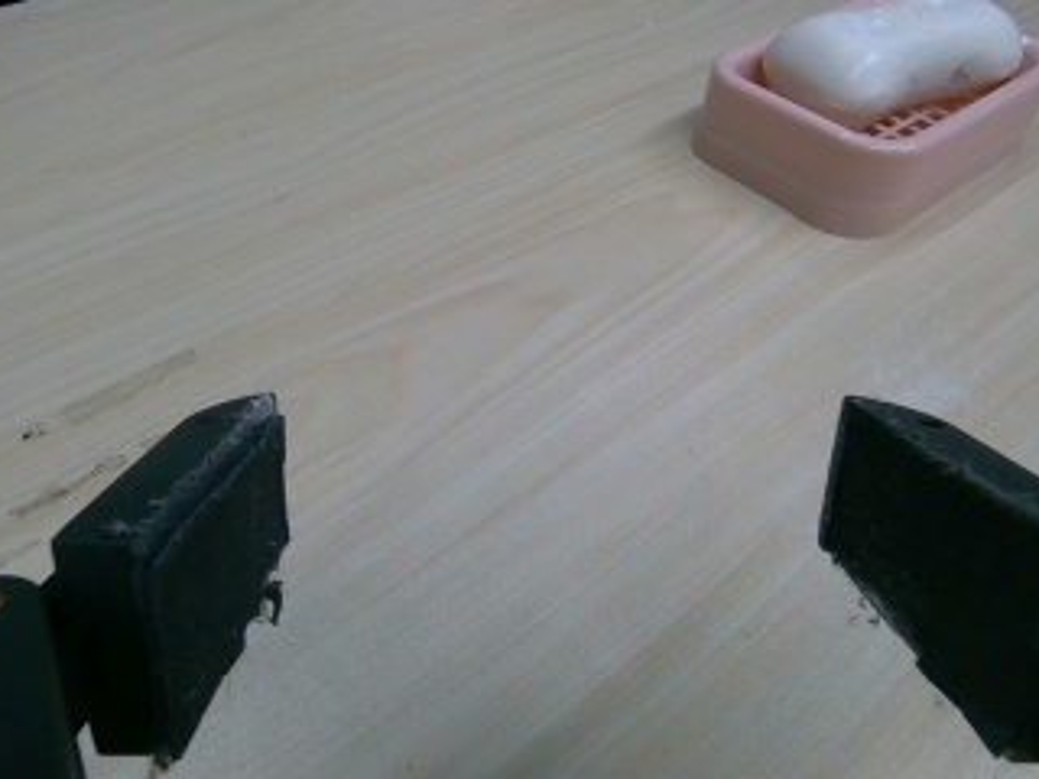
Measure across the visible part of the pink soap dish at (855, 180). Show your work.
Physical size ≈ 12.8 cm
Opposite edges: (696, 137), (1021, 137)
Size in pixels = 1021 - 696 = 325 px
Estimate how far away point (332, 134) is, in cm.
29.3
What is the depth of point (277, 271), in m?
0.241
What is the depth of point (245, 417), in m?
0.089
